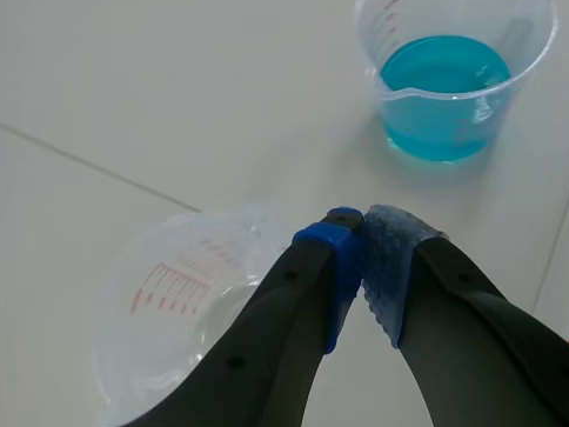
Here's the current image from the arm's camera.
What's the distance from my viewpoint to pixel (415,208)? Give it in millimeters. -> Roughly 277 millimeters from the viewpoint.
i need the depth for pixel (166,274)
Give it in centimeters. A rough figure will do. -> I'd say 23 centimeters.
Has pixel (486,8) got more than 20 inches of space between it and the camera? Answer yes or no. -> no
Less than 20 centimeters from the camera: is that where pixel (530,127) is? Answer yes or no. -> no
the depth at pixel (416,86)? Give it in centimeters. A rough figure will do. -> 29 centimeters, roughly.
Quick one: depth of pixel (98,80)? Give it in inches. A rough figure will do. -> I'd estimate 15 inches.
